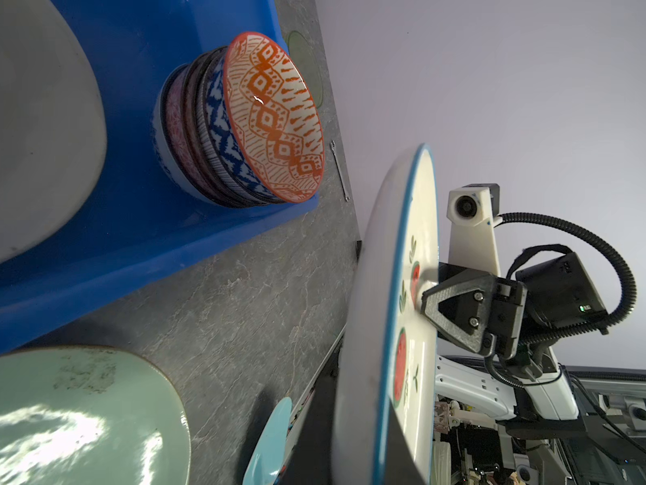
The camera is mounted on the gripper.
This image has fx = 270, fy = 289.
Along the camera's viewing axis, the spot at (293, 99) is 0.256 metres out.
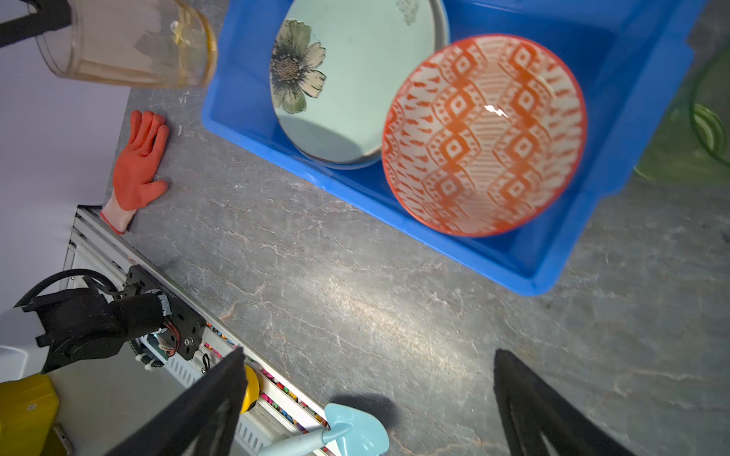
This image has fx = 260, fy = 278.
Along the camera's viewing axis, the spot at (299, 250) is 0.354 metres out.
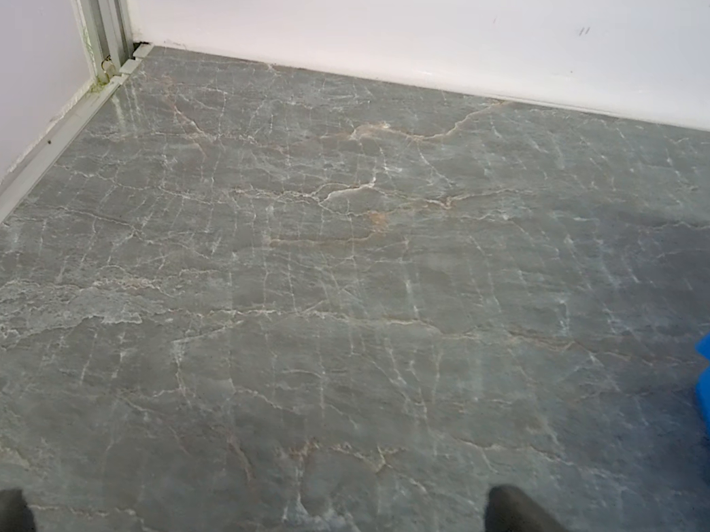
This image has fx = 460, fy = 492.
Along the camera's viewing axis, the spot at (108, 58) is 0.398 metres out.
